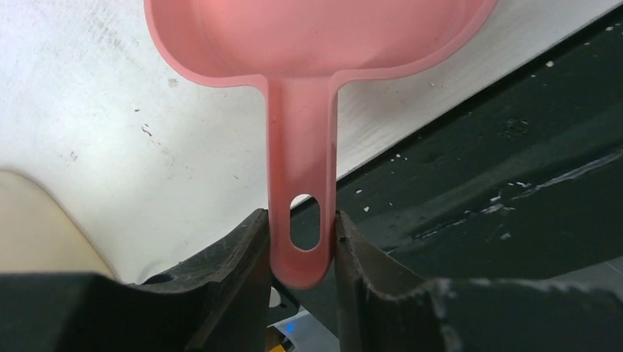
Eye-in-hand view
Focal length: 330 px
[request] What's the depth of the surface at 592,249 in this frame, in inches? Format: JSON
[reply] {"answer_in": 7.9}
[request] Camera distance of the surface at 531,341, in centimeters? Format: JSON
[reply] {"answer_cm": 3.0}
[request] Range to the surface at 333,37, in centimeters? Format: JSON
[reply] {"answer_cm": 14.1}
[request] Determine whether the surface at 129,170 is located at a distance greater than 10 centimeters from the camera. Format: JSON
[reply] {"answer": true}
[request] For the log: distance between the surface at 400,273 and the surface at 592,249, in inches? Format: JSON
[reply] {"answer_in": 7.8}
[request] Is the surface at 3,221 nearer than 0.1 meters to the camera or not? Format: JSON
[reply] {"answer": false}
